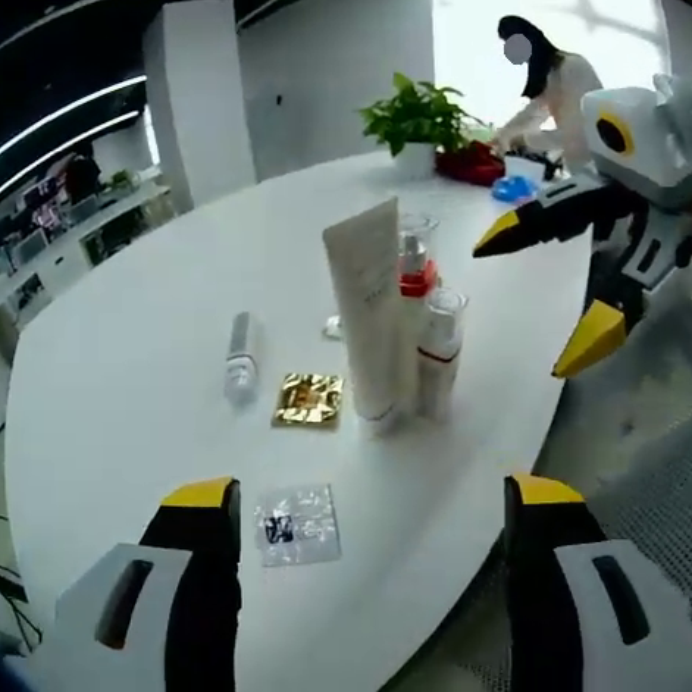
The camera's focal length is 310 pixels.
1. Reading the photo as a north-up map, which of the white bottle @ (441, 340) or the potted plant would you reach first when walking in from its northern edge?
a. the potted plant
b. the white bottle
a
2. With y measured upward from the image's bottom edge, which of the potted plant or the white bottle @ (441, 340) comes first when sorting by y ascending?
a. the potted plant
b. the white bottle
b
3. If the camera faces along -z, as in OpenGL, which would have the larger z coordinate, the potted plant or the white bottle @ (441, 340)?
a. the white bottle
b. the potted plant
a
